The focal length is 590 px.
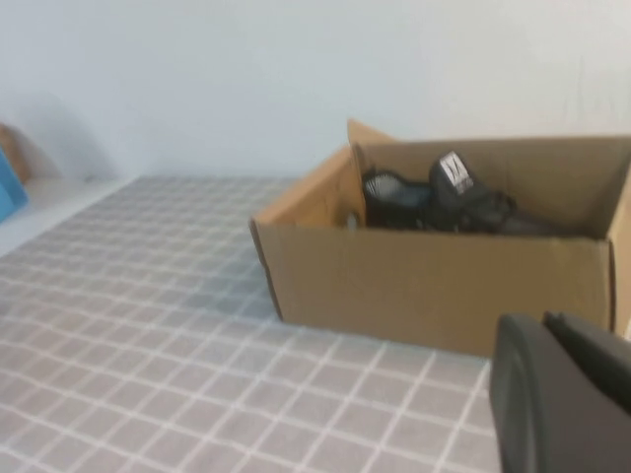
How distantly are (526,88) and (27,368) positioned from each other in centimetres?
69.1

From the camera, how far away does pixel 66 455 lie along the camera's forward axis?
1.708 ft

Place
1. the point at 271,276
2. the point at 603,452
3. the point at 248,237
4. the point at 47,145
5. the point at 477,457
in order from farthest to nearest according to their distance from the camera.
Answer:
1. the point at 47,145
2. the point at 248,237
3. the point at 271,276
4. the point at 477,457
5. the point at 603,452

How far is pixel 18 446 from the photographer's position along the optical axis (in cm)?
54.7

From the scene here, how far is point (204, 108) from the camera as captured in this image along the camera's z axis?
1041 mm

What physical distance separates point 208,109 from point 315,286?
57.3 centimetres

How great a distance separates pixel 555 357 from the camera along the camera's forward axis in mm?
97

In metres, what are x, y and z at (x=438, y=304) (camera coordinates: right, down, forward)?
(0.111, 0.051, 0.502)

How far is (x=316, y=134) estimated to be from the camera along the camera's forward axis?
958mm

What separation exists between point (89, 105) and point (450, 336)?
937 mm

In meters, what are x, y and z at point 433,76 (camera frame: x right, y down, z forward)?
(0.173, -0.229, 0.816)

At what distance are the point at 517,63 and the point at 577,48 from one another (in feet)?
0.232

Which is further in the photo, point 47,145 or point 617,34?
point 47,145

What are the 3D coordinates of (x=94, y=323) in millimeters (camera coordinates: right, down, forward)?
(-258, 97, 722)

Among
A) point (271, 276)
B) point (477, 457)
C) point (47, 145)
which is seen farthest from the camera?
point (47, 145)

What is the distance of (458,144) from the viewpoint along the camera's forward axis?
64.7 centimetres

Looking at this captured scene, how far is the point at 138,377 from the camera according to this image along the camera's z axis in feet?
1.966

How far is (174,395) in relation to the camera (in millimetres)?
562

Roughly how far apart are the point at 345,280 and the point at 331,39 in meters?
0.451

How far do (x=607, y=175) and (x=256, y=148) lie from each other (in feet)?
1.964

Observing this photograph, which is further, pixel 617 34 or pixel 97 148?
pixel 97 148

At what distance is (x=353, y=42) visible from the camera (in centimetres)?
84.3
